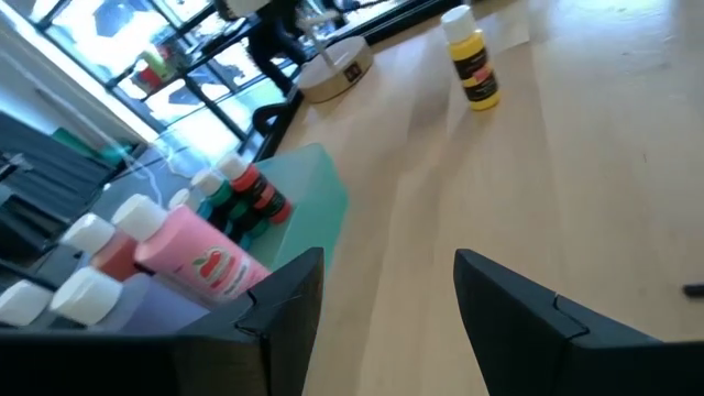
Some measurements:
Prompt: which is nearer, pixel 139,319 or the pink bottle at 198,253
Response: Pixel 139,319, it seems.

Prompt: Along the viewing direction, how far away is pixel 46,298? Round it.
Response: It's roughly 27cm from the lens.

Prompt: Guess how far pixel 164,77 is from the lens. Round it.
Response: Close to 227cm.

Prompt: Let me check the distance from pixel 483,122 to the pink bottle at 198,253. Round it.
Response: About 29cm.

